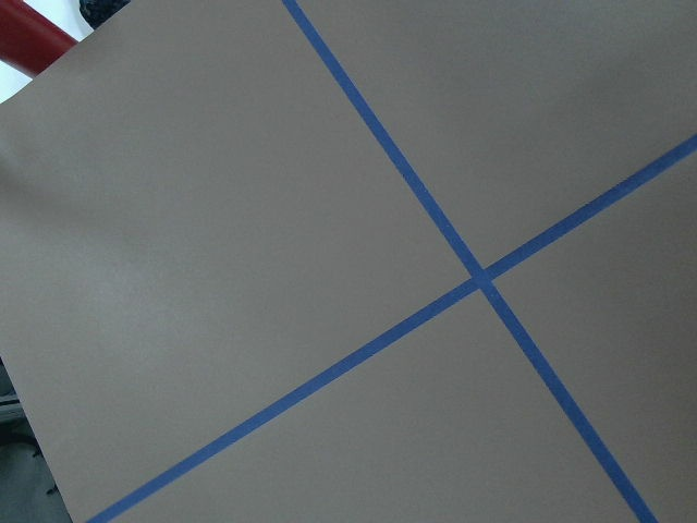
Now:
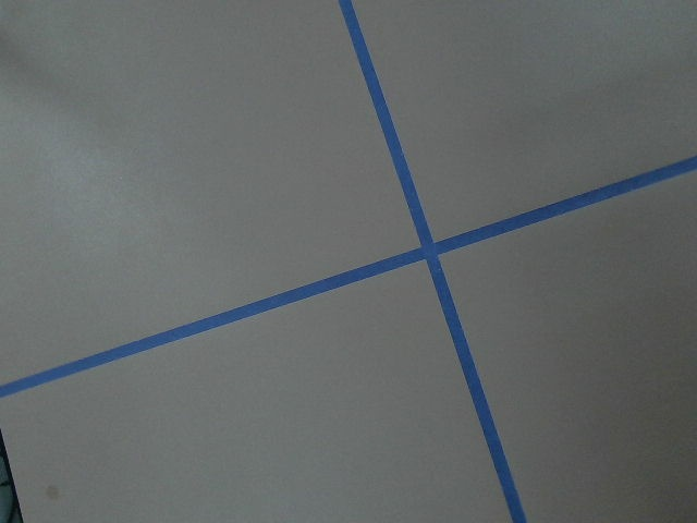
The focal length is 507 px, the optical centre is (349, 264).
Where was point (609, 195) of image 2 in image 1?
[652, 174]
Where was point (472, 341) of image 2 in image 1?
[553, 362]
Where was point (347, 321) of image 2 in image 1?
[417, 373]
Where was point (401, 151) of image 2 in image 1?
[424, 187]
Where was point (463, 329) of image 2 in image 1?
[540, 351]
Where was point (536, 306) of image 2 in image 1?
[611, 308]
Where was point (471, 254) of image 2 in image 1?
[525, 271]
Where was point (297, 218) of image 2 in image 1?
[338, 280]
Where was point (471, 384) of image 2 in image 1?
[565, 407]
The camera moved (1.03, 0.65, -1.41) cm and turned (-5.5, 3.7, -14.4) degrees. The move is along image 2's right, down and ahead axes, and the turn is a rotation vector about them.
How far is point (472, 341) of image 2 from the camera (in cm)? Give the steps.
Match in image 1: (553, 362)
Lens distortion: small
Without the rotation = (553, 362) rotated by (5.5, -3.7, 14.4) degrees = (490, 353)
Parallax in x = 490 - 472 = 18 px
Pixels from centre = 490 - 349 = 141 px
Depth = (focal length * move right - pixels from centre * move ahead) / parallax = (507 * 1.03 - 141 * (-1.41)) / 18 = (522.21 - (-198.81)) / 18 = 721.02 / 18 = 40.1 cm
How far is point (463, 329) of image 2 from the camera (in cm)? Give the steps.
Match in image 1: (540, 351)
Lens distortion: small
Without the rotation = (540, 351) rotated by (5.5, -3.7, 14.4) degrees = (481, 340)
Parallax in x = 481 - 463 = 18 px
Pixels from centre = 481 - 349 = 132 px
Depth = (focal length * move right - pixels from centre * move ahead) / parallax = (507 * 1.03 - 132 * (-1.41)) / 18 = (522.21 - (-186.12)) / 18 = 708.33 / 18 = 39.4 cm
